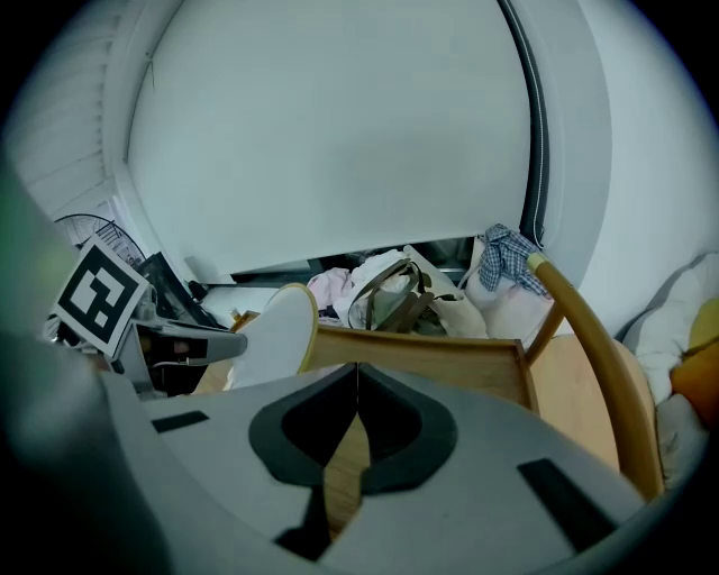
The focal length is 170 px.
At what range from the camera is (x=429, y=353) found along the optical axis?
24.7 cm

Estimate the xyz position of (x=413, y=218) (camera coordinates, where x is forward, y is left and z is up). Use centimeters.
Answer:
(54.7, -17.7, 22.9)

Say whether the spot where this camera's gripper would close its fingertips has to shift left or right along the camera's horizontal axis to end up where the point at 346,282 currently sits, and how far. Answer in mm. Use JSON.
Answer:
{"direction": "left", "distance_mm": 65}

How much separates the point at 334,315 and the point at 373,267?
0.854ft

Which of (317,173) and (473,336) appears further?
(317,173)

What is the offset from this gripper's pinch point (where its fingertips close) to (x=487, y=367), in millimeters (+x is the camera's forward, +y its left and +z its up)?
(92, -187, -67)

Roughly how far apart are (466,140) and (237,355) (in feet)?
2.23

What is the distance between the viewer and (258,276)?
122.0 cm

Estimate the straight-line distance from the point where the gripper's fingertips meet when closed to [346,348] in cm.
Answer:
19.5

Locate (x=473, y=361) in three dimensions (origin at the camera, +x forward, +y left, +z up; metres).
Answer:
(0.214, -0.166, -0.114)

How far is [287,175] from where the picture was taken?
52.4cm

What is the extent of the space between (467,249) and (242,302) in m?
1.49

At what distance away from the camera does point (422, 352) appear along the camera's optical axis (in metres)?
0.25

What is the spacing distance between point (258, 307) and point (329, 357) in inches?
38.16

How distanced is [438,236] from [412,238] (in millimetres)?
94

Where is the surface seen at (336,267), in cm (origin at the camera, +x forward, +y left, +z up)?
(87.5, 13.6, 8.9)

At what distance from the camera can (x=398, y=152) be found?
41.8 centimetres

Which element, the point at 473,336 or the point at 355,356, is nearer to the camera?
the point at 355,356

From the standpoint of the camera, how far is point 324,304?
2.414ft

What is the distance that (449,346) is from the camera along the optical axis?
24.0 cm

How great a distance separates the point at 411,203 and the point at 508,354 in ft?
1.62

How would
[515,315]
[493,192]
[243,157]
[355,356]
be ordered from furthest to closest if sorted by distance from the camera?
1. [243,157]
2. [493,192]
3. [515,315]
4. [355,356]

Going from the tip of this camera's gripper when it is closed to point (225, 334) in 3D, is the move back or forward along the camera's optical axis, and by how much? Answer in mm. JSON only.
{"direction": "forward", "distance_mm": 35}

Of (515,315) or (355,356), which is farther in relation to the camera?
(515,315)

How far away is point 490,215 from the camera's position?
18.57 inches

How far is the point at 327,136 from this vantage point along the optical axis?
42.0cm

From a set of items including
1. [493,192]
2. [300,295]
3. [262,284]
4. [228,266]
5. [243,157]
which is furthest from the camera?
[262,284]
